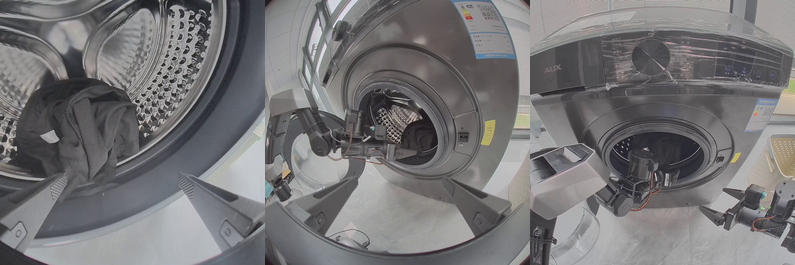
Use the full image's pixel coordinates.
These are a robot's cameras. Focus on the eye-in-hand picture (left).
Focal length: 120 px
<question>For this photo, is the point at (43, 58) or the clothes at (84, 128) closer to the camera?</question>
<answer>It's the clothes at (84, 128).</answer>
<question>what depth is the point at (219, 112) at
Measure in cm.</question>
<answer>10.9cm or so.</answer>
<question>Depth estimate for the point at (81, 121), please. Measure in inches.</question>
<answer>Estimated at 4.4in.</answer>
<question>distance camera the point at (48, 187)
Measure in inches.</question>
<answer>2.7in or so.</answer>
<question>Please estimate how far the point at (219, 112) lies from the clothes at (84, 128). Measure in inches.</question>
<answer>I get 5.5in.</answer>
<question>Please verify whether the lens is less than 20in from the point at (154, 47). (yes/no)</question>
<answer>Yes.</answer>
